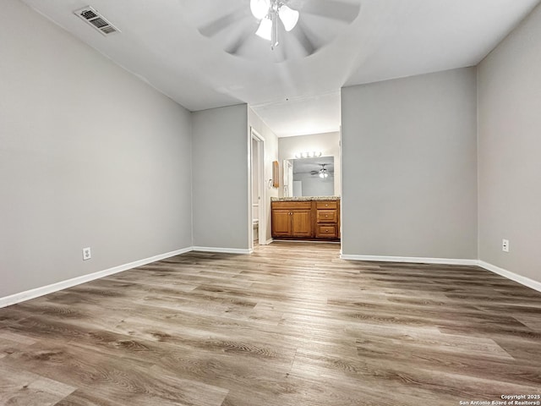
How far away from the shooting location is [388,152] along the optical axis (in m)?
3.04

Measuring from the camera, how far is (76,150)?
2.20 metres

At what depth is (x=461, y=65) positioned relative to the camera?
108 inches

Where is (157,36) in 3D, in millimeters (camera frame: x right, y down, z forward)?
(-1113, -1638, 2234)

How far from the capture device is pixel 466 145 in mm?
2791

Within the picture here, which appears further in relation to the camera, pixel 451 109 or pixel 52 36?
pixel 451 109

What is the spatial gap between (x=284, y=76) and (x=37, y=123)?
101 inches

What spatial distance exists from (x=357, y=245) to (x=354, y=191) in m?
0.76

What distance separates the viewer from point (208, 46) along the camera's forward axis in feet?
7.82

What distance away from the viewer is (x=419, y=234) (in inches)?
116

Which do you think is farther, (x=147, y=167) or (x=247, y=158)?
(x=247, y=158)

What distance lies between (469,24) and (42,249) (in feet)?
14.1

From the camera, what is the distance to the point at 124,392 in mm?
886

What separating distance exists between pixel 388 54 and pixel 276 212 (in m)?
3.43

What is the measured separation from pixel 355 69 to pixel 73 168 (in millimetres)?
3276

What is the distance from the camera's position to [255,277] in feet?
7.83

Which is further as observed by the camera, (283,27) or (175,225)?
(175,225)

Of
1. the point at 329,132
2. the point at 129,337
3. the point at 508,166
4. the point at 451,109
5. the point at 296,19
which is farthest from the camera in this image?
the point at 329,132

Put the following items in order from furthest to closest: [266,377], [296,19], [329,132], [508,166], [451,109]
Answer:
[329,132] → [451,109] → [508,166] → [296,19] → [266,377]

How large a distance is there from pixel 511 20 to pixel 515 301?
7.98 feet

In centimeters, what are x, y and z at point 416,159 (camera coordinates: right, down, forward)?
(189, -56, 294)

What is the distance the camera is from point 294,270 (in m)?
2.64

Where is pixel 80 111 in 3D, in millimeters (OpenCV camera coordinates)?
(-1876, -907, 2240)
